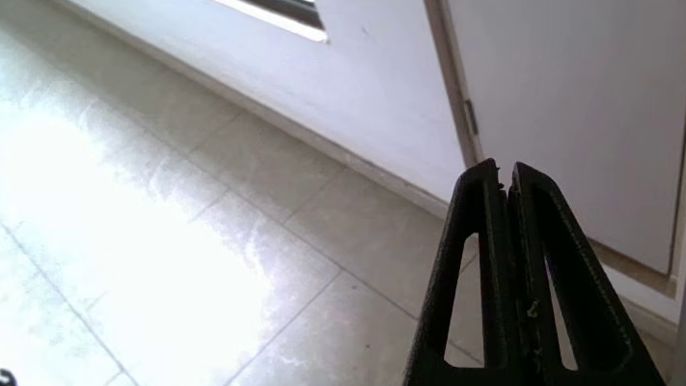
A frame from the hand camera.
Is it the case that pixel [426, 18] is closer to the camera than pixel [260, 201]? Yep
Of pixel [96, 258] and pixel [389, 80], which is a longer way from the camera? pixel [96, 258]
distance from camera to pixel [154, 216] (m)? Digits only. 2.29
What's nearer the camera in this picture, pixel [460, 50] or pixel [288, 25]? pixel [460, 50]
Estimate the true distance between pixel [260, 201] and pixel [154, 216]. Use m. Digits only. 0.39
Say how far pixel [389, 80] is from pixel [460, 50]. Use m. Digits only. 0.28
